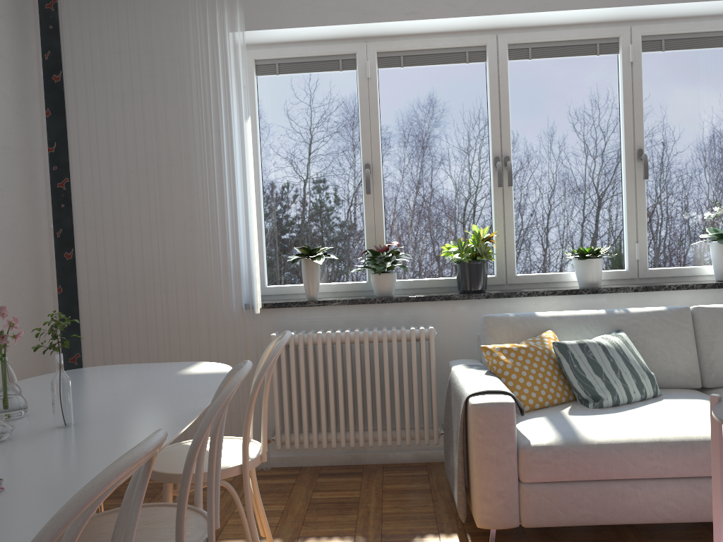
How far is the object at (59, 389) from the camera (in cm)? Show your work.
Endpoints: (65, 315), (55, 426)
True span ~ 28.4 cm
Apparent span = sqrt((65 - 55)**2 + (426 - 315)**2) = 111 px
Focal length ~ 630 px
Distance from the camera = focal length * true span / apparent span = 630 * 28.4 / 111 = 161.2 cm
